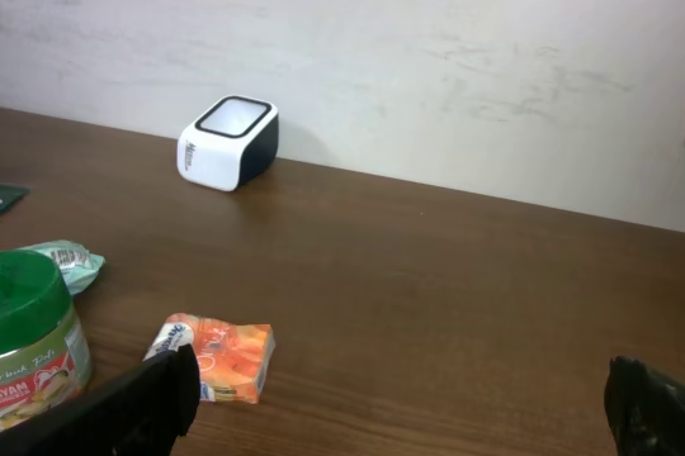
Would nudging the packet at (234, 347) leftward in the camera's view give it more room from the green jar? no
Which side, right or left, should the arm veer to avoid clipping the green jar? right
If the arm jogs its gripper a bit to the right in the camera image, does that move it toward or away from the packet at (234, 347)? away from
